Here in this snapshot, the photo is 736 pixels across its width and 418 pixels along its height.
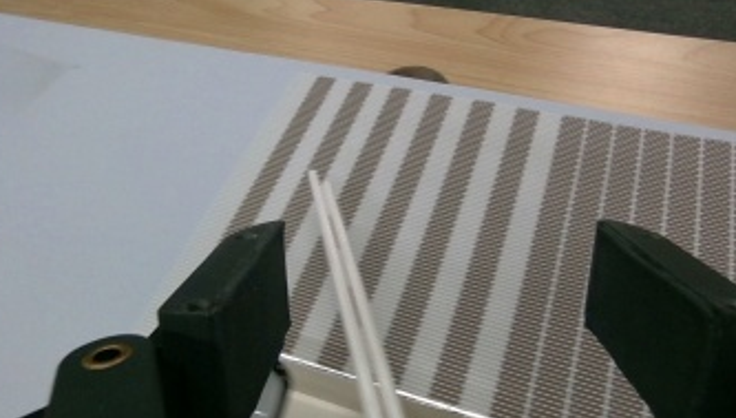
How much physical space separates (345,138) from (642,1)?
137.0 cm

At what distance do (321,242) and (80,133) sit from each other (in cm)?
17.1

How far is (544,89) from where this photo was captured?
0.899ft

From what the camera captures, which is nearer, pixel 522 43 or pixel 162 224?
pixel 162 224

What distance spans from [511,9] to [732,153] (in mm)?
1272

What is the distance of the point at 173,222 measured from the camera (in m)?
0.240

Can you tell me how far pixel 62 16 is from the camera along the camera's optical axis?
1.322ft

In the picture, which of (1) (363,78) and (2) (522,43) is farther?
(2) (522,43)

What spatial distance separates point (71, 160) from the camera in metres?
0.277

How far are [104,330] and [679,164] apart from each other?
0.868 feet

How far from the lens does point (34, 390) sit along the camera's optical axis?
20.4 cm

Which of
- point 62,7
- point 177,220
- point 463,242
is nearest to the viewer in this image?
point 463,242

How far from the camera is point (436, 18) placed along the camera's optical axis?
1.067ft

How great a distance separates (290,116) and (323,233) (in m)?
0.083

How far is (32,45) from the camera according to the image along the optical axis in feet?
1.143

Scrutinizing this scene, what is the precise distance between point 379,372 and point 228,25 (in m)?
0.289

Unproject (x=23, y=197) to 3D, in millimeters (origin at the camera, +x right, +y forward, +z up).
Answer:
(-183, 267, 6)

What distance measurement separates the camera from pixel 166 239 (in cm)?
23.4

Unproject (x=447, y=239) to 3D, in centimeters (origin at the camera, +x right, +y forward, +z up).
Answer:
(3.5, 20.7, -1.4)

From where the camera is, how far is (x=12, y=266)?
0.242 metres

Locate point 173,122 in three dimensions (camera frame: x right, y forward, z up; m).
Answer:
(-0.109, 0.279, 0.048)

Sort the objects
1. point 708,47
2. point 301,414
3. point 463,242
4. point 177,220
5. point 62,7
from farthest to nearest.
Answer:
point 62,7
point 708,47
point 177,220
point 463,242
point 301,414

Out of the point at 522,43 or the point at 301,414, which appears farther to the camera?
the point at 522,43
